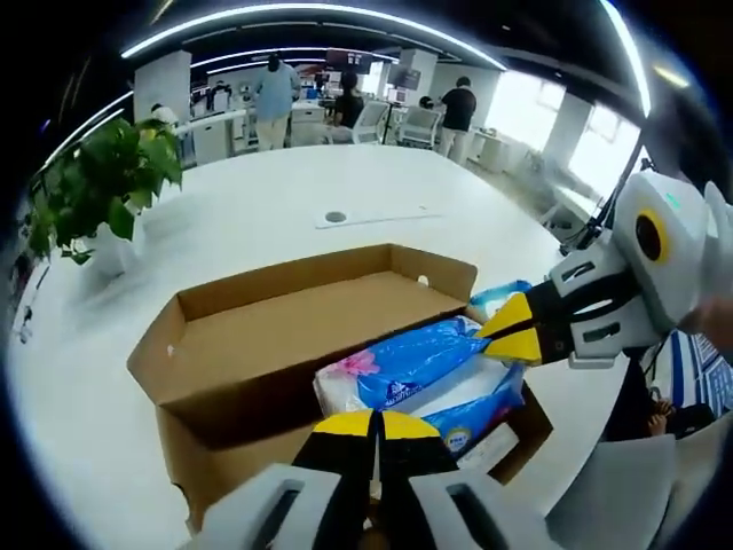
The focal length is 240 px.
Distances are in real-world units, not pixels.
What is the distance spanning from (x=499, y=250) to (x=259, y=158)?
0.79 m

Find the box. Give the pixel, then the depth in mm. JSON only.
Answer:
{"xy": [229, 458], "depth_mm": 163}

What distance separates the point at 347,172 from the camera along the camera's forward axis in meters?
0.62

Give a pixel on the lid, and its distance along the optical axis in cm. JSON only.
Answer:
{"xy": [286, 332], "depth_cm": 20.1}

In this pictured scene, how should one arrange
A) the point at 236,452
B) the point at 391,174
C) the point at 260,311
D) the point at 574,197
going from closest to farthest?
the point at 236,452
the point at 260,311
the point at 391,174
the point at 574,197

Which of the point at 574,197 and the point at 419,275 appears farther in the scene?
the point at 574,197

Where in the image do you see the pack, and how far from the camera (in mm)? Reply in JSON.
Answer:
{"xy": [401, 367], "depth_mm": 145}

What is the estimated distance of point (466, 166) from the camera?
3.42 metres

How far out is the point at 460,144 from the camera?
9.209 feet

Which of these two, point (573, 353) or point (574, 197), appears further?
point (574, 197)

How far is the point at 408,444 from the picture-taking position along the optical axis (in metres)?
0.07

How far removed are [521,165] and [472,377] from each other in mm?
4775

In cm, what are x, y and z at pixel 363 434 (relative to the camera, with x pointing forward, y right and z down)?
(8.0, -0.5, 5.1)

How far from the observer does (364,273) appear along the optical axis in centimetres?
33.4

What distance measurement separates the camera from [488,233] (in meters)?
0.52

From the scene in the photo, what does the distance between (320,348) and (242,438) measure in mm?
135

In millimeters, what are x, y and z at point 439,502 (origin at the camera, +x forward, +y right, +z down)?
(43, 15, 52)

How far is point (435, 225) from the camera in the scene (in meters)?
0.49

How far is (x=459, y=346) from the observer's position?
0.15 metres

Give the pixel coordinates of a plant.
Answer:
[103,178]

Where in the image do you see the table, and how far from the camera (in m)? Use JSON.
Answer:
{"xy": [286, 183], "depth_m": 0.530}

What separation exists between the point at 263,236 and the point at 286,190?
0.19 meters
